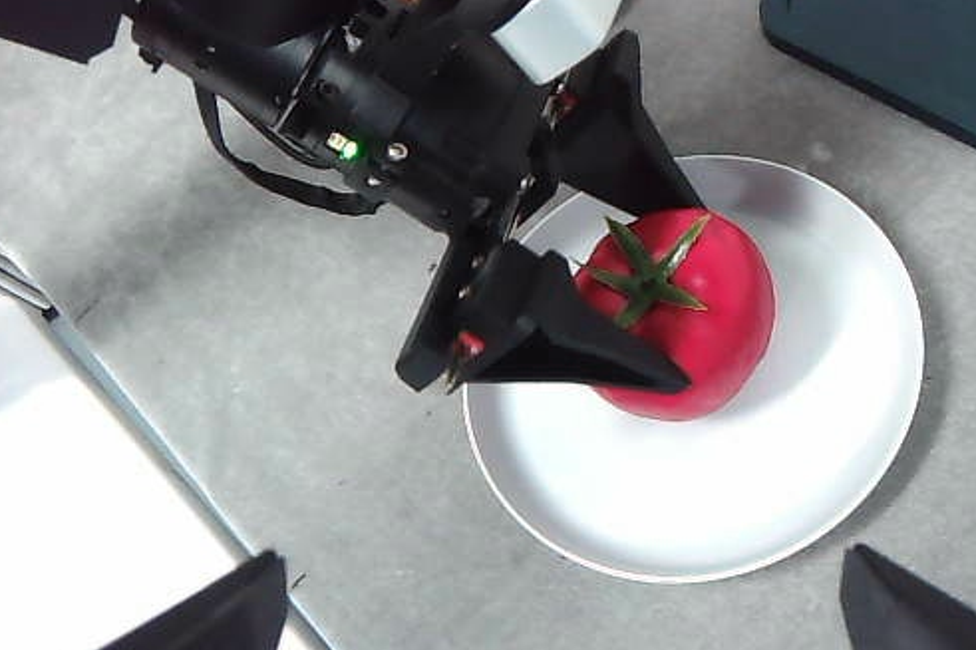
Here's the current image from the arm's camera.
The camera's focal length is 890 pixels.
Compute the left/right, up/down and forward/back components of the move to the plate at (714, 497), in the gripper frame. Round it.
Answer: 2 inches right, 4 inches down, 8 inches forward.
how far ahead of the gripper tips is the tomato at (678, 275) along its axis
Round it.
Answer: 8 inches.
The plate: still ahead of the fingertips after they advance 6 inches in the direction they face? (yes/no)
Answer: Yes.
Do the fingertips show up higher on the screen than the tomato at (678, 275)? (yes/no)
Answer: No.
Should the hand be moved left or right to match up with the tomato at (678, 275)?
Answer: Right.
